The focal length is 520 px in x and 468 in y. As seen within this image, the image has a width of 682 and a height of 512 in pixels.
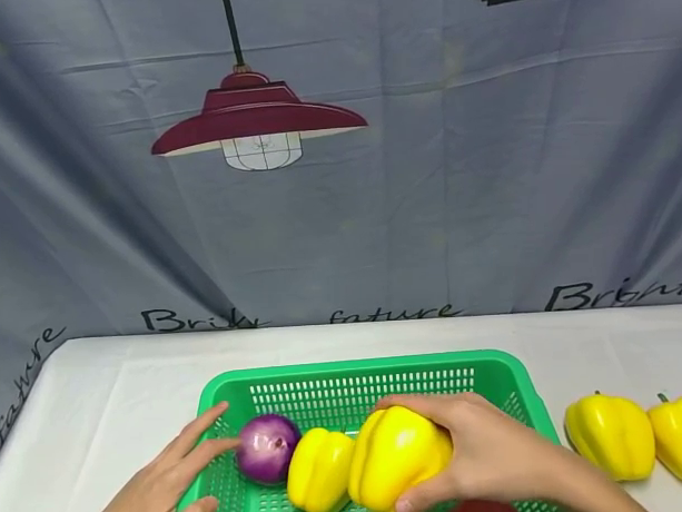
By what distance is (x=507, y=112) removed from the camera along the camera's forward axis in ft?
1.684

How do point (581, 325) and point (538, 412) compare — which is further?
point (581, 325)

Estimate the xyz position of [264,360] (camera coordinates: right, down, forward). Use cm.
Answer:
(-10.5, 15.7, 71.5)

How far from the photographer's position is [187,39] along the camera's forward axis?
421 millimetres

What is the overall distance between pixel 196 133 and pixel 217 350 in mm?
381

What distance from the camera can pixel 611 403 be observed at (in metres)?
0.565

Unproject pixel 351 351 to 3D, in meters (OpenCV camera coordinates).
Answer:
(0.014, 0.143, 0.718)

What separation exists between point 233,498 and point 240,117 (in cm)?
42.5

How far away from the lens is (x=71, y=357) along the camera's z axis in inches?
29.06

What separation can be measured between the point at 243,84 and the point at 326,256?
260 millimetres

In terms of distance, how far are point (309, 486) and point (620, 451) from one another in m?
0.312

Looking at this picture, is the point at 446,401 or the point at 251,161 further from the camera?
the point at 251,161

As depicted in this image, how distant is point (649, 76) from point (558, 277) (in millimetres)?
302

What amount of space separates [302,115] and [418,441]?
33.0 cm

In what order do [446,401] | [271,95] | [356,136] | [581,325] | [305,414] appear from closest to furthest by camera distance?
[446,401], [271,95], [356,136], [305,414], [581,325]

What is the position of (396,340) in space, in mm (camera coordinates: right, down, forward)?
(77, 128, 730)

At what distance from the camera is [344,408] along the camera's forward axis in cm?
56.7

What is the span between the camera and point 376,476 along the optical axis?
411 mm

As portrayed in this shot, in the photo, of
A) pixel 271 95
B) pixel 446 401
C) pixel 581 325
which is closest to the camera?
pixel 446 401

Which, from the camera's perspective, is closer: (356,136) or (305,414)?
(356,136)

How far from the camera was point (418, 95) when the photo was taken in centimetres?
48.8

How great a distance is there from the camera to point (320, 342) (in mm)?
738

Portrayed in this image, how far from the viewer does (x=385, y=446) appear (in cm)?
42.0
